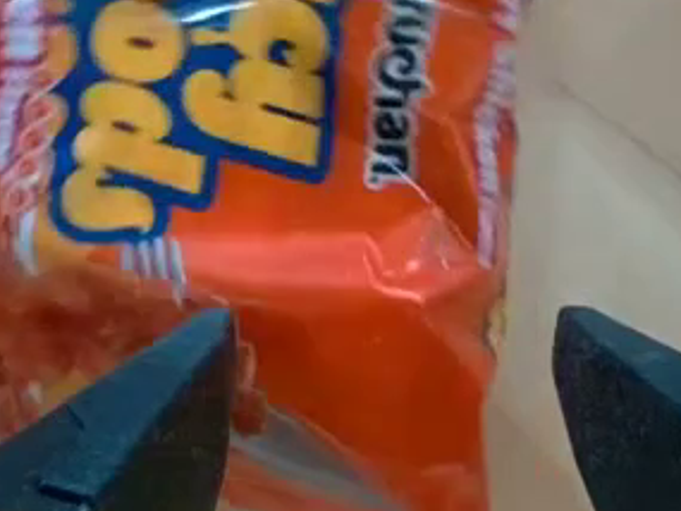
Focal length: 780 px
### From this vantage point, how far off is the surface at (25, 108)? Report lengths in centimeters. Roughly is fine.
12 centimeters.

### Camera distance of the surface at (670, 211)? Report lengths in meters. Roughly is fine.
0.14 meters.

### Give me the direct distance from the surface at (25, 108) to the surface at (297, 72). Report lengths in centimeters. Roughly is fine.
4 centimeters.

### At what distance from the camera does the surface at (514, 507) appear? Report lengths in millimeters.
143 millimeters.

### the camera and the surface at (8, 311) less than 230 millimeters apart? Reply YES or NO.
YES.

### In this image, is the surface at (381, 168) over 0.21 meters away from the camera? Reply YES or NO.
NO.

